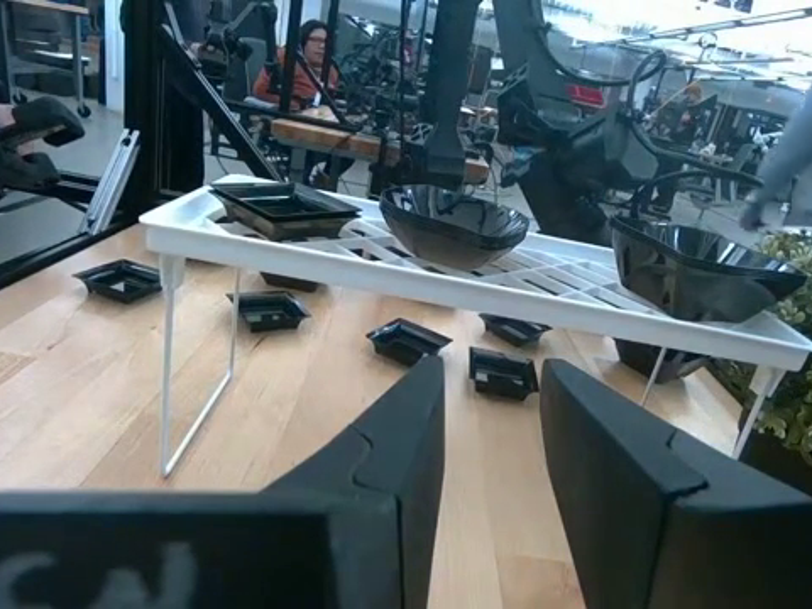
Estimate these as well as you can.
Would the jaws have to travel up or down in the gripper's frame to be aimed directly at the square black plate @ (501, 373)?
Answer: down
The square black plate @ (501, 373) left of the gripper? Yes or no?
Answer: No
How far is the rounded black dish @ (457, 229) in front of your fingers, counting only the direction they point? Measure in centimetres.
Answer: 16.1
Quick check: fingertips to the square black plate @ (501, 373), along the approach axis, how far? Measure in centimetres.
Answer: 33.1
